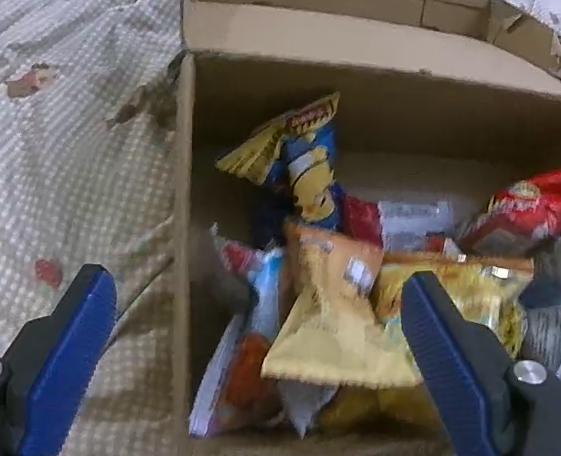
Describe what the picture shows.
A gripper with two blue and dark fingers is over an open cardboard box of colourful wrapped packets, which sits beside a pale checked cloth.

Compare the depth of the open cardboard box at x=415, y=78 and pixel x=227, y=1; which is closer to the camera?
the open cardboard box at x=415, y=78

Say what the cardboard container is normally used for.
It is normally used for storing or carrying things.

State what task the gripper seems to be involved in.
It seems to be picking up or placing packaged items in a box.

